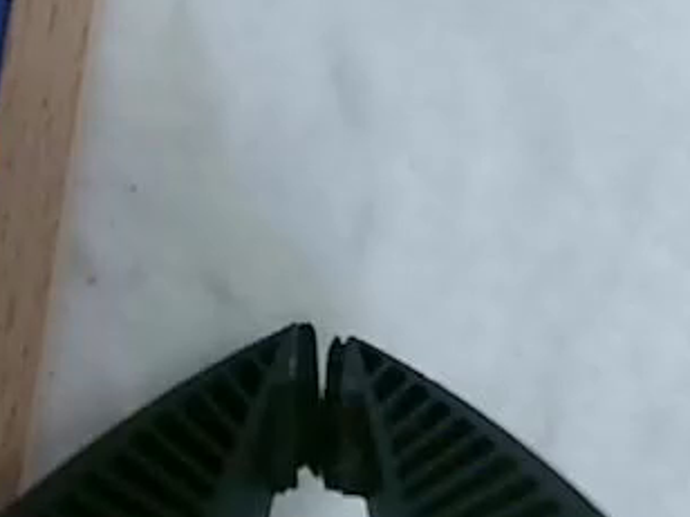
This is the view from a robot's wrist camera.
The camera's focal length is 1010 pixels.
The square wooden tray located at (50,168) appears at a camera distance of 11cm.
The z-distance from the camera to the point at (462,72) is 13cm.
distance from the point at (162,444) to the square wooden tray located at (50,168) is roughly 3cm
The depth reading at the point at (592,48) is 13cm.
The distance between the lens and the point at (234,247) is 13cm.
